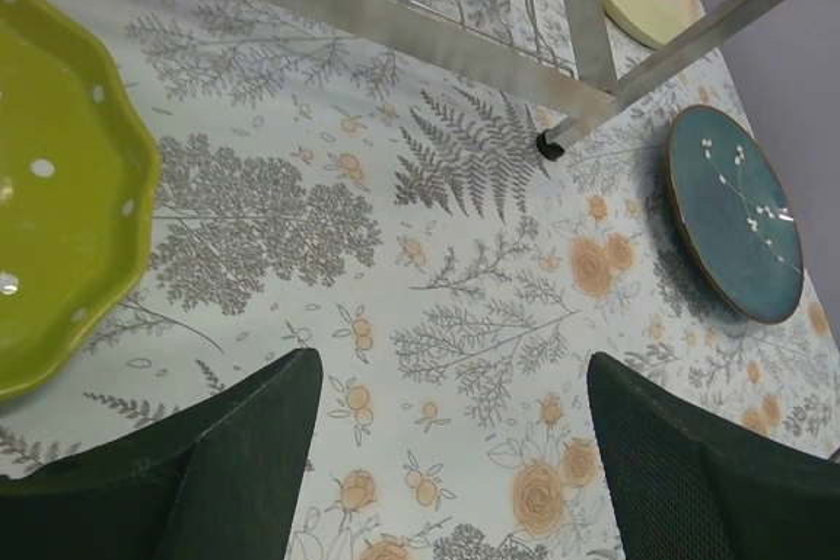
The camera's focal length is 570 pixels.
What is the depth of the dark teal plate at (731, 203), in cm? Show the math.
Physical size ≈ 21.2 cm
Edges: (691, 108), (778, 321)
Apparent size = sqrt((778 - 691)^2 + (321 - 108)^2) = 230 px
Distance = focal length * physical size / apparent size = 570 * 21.2 / 230 = 52.5 cm
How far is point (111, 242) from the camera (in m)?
0.23
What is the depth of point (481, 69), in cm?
32.3
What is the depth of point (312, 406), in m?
0.15
